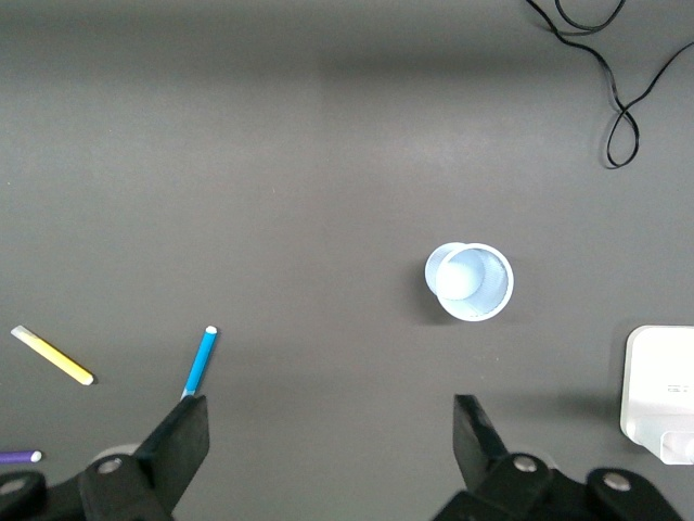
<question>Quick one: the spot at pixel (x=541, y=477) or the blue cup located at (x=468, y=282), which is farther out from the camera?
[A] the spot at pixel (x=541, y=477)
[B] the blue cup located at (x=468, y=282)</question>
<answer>B</answer>
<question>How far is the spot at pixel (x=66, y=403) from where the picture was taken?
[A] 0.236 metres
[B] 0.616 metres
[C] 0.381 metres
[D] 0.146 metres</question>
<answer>B</answer>
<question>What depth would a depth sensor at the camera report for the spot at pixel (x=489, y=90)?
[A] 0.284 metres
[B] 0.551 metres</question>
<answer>B</answer>
